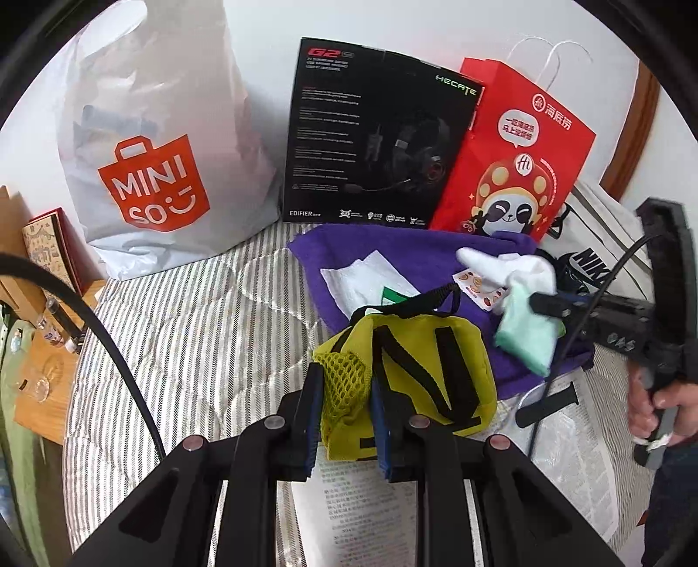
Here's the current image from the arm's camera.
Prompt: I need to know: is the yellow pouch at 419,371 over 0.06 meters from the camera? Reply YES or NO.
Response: YES

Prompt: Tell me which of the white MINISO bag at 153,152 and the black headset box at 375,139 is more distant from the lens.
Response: the black headset box

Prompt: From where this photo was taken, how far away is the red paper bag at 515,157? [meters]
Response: 0.27 meters

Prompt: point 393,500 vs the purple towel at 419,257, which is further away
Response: the purple towel at 419,257

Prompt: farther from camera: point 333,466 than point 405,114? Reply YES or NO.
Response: NO

